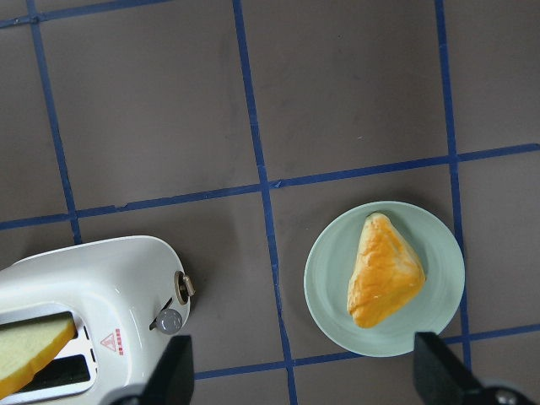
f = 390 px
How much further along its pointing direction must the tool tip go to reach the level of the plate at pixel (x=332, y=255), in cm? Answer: 33.6cm.
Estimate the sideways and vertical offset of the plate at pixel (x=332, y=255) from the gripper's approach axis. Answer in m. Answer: Right: 0.065m; down: 0.041m.
